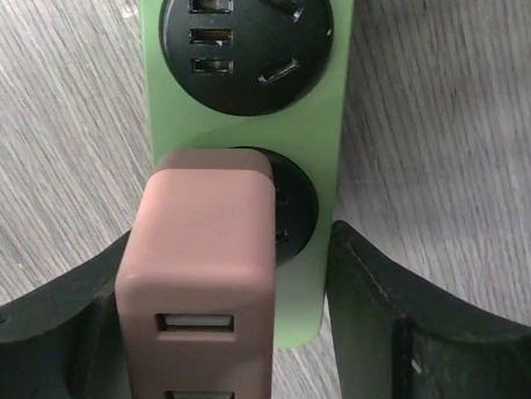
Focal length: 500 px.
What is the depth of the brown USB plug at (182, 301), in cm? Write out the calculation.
Real size ≈ 2.7 cm
Edges: (116, 301), (274, 301)
Size in the image = 274 - 116 = 158 px
Depth = focal length × real size / size in the image = 500 × 2.7 / 158 = 8.5 cm
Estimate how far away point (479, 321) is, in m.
0.07
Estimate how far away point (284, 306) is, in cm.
13.7
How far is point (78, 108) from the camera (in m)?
0.15
